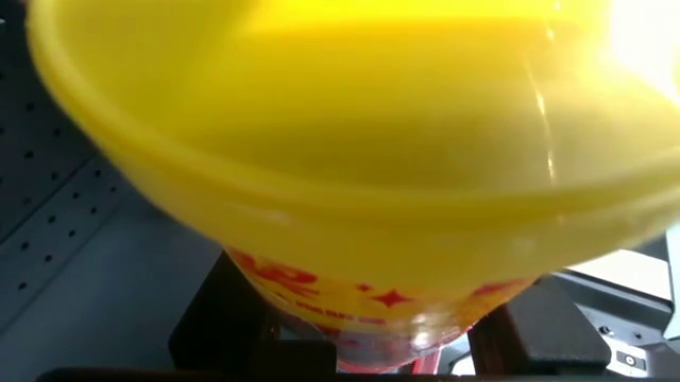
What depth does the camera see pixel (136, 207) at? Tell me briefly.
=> 32.5 cm from the camera.
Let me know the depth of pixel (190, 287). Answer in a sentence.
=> The camera is 28.6 cm from pixel (190, 287).
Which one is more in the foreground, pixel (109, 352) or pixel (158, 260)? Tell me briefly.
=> pixel (109, 352)
